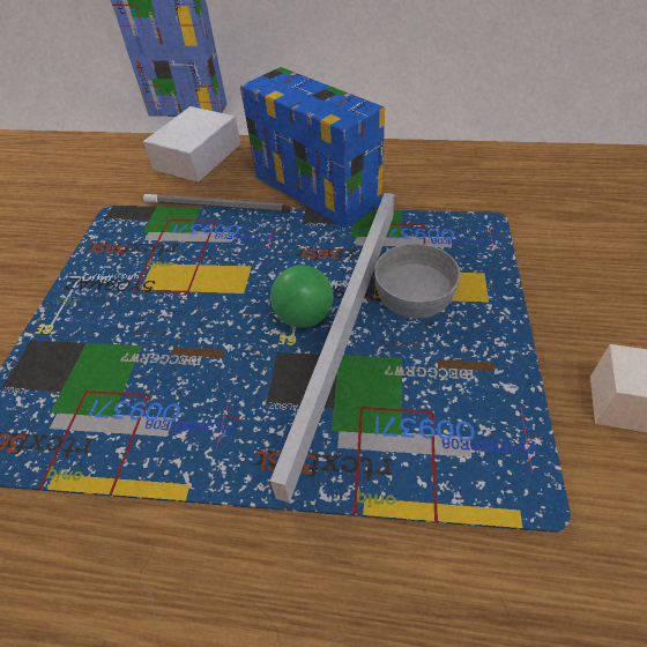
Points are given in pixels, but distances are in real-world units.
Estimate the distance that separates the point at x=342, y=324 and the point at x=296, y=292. 4 cm.
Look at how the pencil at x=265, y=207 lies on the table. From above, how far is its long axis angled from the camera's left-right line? 11°.
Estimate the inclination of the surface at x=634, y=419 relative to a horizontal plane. 90°.
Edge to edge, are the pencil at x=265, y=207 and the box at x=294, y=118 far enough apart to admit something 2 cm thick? No.
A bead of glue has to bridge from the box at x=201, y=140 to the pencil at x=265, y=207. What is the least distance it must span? 3 cm.
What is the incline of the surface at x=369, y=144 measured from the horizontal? 90°.
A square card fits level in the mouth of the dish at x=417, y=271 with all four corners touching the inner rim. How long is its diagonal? 6 cm.
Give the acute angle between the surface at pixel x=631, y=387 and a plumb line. 89°.
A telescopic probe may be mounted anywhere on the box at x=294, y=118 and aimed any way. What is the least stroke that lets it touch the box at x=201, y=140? 5 cm.
